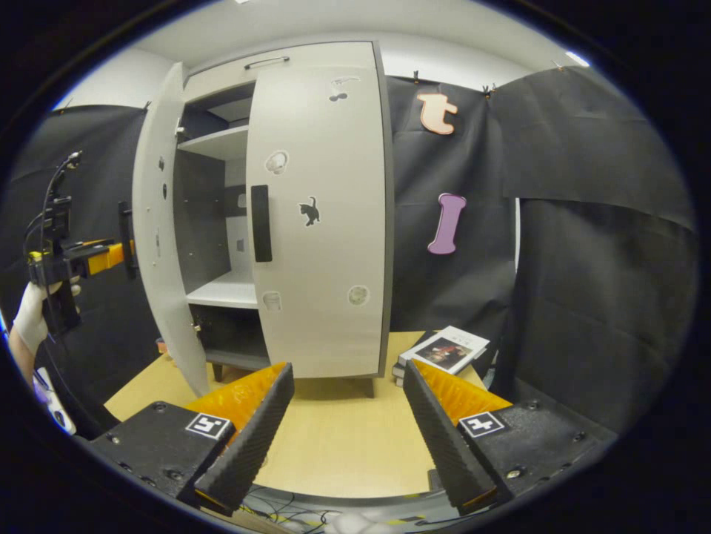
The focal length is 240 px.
Seen from the camera, which is farther off, the worktop @ (343, 452) or the point at (463, 265)?
The point at (463, 265) lies farther out.
Range to the point at (344, 411)? Use cm.
Depth: 49.6 cm.
How far does the point at (184, 324) lie from the point of view of this shot? Use cm.
About 42.0 cm.
Depth check: which is nearer the camera, the point at (345, 415) or the point at (451, 107)?
The point at (345, 415) is closer.
